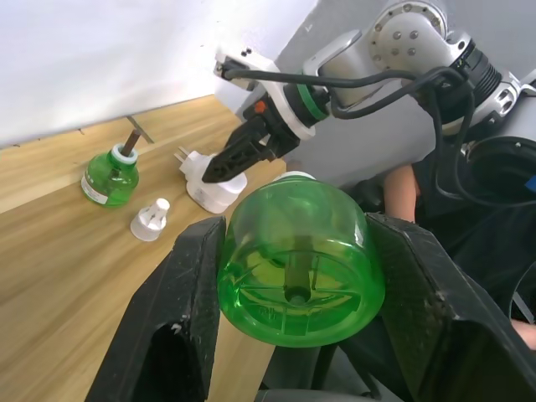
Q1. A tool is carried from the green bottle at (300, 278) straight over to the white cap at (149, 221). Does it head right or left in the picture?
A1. left

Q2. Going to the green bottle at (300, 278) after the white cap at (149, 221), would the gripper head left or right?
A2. right

